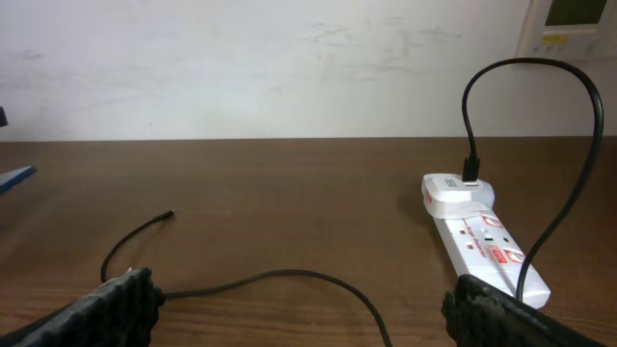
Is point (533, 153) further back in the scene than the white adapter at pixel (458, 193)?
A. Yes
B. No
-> A.
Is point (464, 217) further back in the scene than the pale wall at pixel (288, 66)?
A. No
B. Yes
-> A.
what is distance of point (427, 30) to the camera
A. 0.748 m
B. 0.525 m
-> B.
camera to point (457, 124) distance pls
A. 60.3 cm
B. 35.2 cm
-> A.
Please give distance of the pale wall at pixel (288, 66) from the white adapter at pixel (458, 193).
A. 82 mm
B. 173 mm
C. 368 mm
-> C.
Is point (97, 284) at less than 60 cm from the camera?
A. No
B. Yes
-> B.
